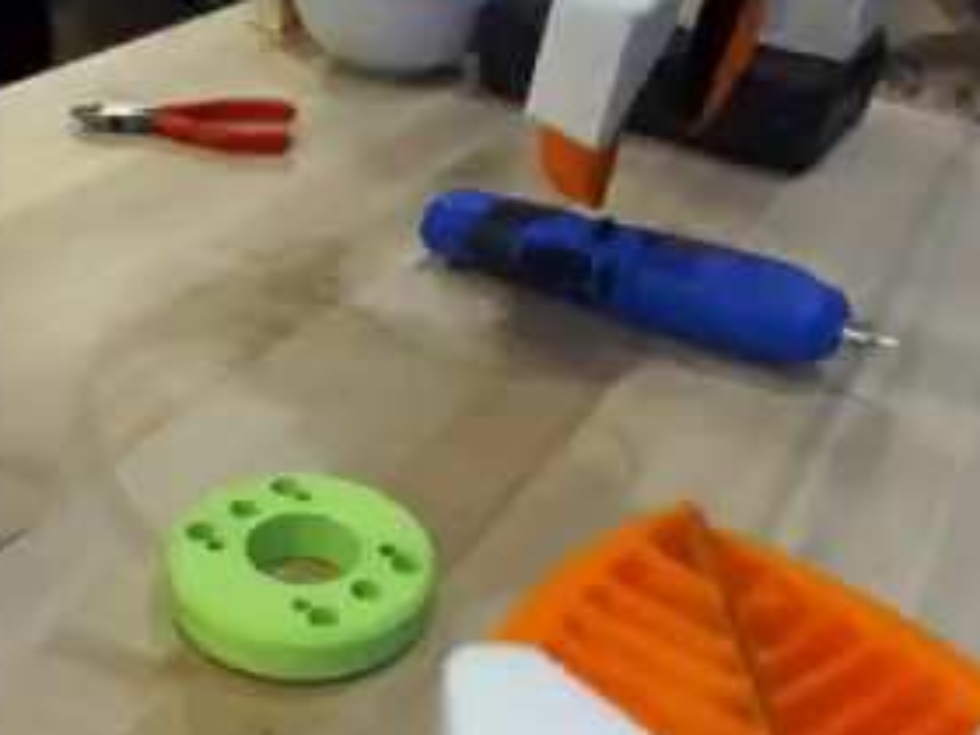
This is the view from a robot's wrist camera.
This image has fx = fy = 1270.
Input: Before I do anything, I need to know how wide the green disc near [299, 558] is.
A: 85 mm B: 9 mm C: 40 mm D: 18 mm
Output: A: 85 mm
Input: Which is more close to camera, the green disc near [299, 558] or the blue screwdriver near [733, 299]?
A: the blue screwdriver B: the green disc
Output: B: the green disc
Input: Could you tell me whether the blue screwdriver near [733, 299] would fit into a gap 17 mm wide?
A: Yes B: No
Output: B: No
